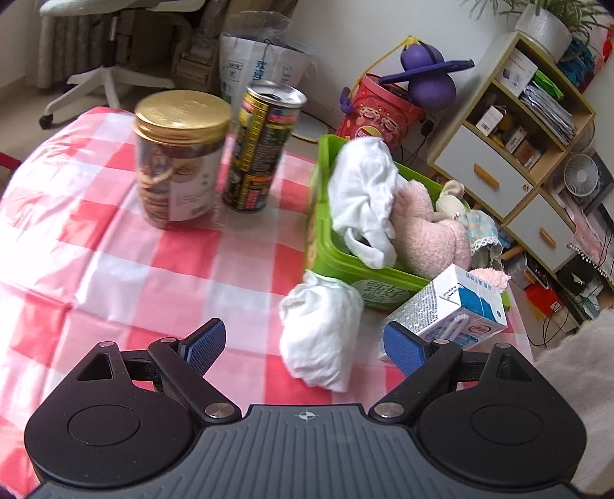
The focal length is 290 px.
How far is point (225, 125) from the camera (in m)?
0.202
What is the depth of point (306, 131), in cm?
109.1
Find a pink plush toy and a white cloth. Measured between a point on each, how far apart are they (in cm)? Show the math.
Pink plush toy: pixel (427, 247), depth ≈ 22.9 cm
White cloth: pixel (321, 312), depth ≈ 20.3 cm
Offset across the image ≈ 10.4 cm
Depth offset = 22.9 − 20.3 = 2.6 cm
Total distance = √(offset across the image² + depth offset²) = √(10.4² + 2.6²) = 10.7 cm
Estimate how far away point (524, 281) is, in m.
1.044
